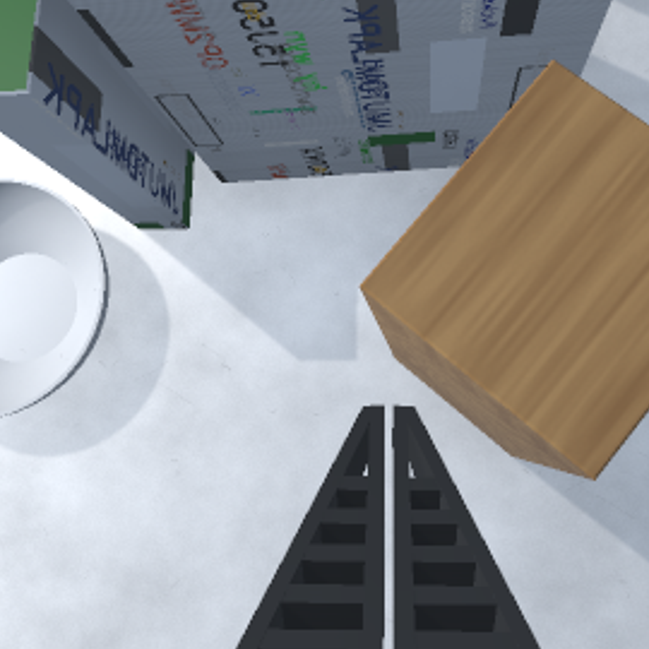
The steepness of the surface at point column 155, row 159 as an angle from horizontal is 90 degrees.
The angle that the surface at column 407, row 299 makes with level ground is 0 degrees.
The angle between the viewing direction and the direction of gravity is 12 degrees.
